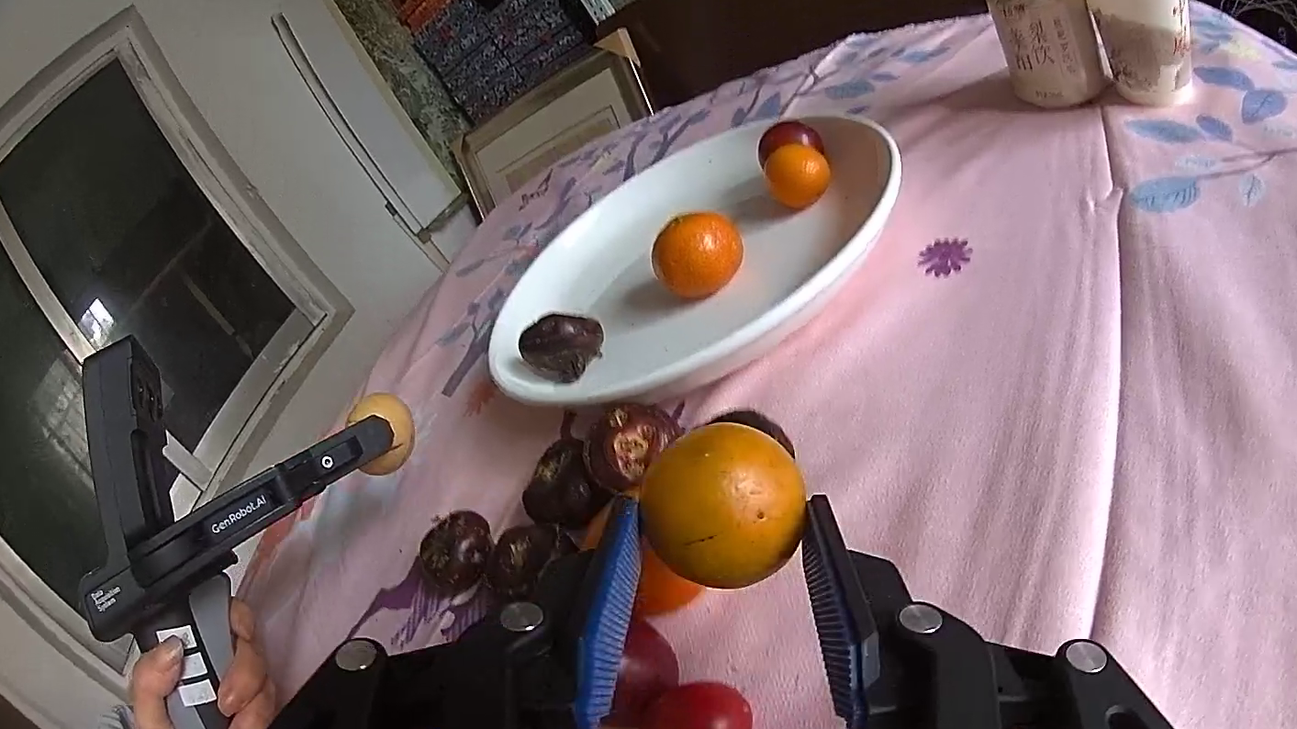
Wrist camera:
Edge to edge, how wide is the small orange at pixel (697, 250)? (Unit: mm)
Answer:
46 mm
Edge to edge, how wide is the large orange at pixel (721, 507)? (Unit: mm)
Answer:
34 mm
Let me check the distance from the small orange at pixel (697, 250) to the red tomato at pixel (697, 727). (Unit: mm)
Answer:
209 mm
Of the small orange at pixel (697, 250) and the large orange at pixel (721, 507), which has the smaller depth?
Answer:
The large orange
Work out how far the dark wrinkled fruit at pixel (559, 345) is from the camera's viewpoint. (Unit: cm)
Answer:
27.5 cm
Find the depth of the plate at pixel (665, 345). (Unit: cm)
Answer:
28.1 cm
